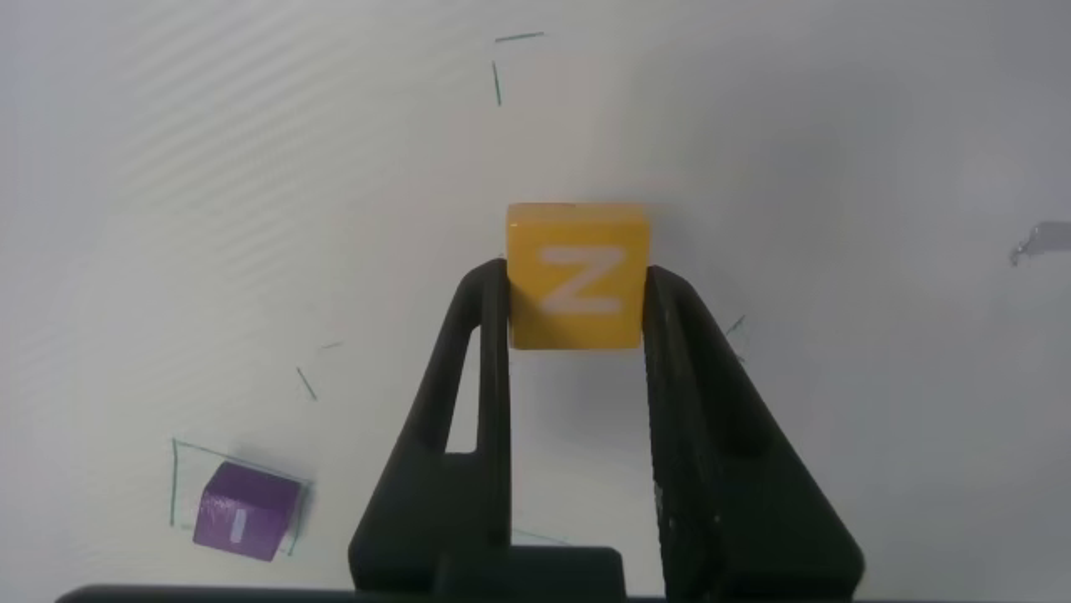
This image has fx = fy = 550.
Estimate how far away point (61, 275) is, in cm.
17.0
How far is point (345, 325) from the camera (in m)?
0.18
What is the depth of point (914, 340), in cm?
18.5
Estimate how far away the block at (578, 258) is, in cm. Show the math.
Physical size ≈ 3.3 cm
Edge pixels: (578, 205), (578, 349)
Size in pixels = 349 - 205 = 144 px
Depth = focal length * physical size / size in pixels = 550 * 3.3 / 144 = 12.6 cm
